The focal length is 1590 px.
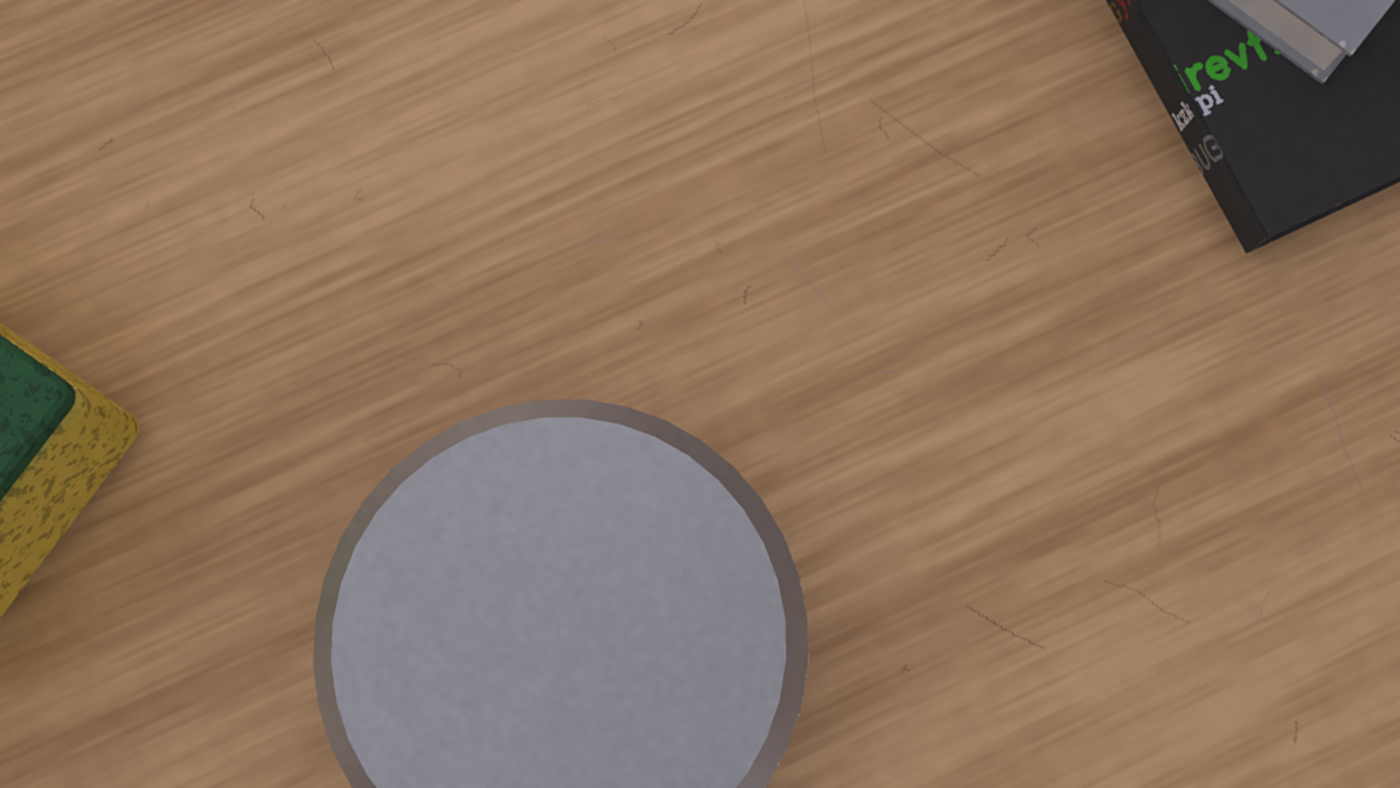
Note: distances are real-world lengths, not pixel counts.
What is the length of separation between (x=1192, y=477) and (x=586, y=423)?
0.396 ft

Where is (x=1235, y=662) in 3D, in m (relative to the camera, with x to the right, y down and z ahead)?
(0.102, 0.051, 0.302)

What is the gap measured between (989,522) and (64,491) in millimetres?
174

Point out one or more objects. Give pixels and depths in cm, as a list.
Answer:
- can (561,612): 26.9 cm

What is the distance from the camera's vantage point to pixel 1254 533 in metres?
0.307

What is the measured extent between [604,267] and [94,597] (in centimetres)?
11.7

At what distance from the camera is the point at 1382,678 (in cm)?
30.2

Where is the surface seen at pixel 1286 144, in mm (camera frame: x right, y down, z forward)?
(115, -49, 311)

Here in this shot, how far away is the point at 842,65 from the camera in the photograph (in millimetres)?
325

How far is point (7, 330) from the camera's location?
30.3 cm

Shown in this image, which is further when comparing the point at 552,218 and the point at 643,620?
the point at 552,218

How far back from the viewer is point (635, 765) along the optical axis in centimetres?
26.4

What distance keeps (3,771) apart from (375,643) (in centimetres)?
8.7

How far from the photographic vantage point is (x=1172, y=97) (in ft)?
1.044

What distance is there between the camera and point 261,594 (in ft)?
1.000

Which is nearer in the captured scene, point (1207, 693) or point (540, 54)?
point (1207, 693)

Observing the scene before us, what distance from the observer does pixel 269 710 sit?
0.986ft

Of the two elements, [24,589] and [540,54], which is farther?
[540,54]
